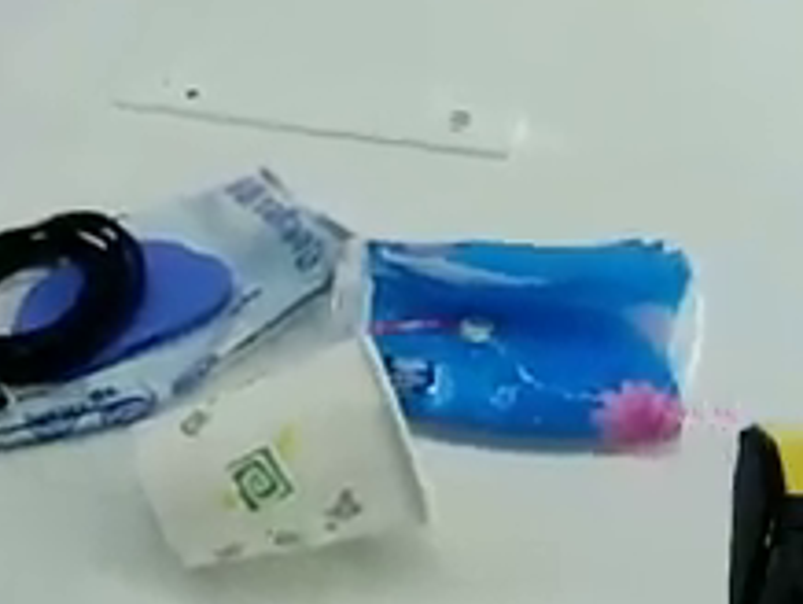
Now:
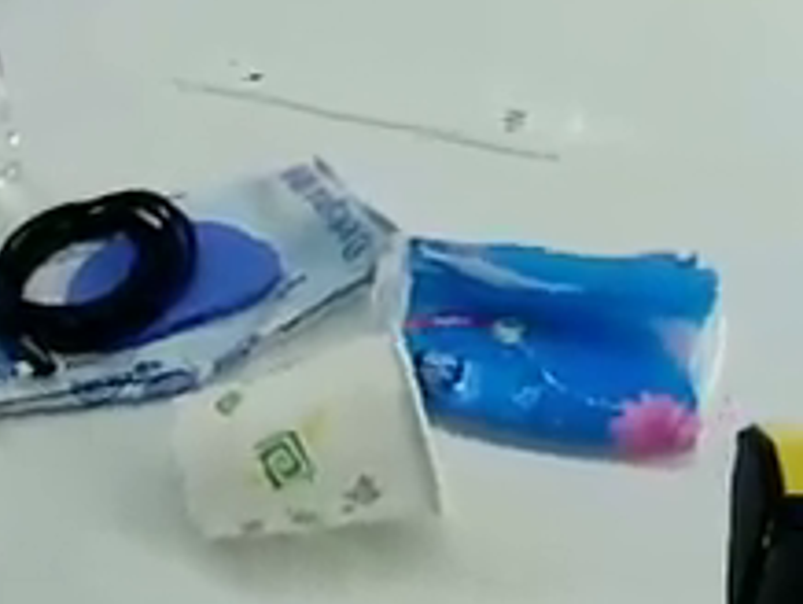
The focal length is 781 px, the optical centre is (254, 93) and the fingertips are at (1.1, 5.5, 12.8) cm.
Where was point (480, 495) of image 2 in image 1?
[461, 500]
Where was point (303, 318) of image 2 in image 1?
[261, 333]
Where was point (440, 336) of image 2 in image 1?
[405, 341]
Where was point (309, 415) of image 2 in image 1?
[280, 432]
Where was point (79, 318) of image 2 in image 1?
[29, 347]
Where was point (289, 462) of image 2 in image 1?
[264, 481]
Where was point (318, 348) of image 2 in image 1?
[281, 361]
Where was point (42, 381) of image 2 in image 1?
out of view
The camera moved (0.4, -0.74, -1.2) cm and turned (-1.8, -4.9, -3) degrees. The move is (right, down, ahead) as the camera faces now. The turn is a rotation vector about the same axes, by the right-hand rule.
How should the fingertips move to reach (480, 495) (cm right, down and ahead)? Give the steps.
In image 1: (461, 500)
Lens distortion: too large to triangulate
Depth by eye ≈ 27.2 cm
Right of the camera ≈ 9.0 cm
Down from the camera ≈ 16.0 cm
Offset = (right, down, depth) − fingertips = (9.0, 16.0, 27.2) − (1.1, 5.5, 12.8) = (7.9, 10.5, 14.4) cm
Would closing now pinch that exact spot? no
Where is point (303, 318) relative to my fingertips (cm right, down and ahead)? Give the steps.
In image 1: (261, 333)
Lens distortion: too large to triangulate
Depth by eye ≈ 36.1 cm
Right of the camera ≈ 2.3 cm
Down from the camera ≈ 10.7 cm
Offset = (right, down, depth) − fingertips = (2.3, 10.7, 36.1) − (1.1, 5.5, 12.8) = (1.2, 5.2, 23.3) cm
Would closing now pinch that exact spot? no
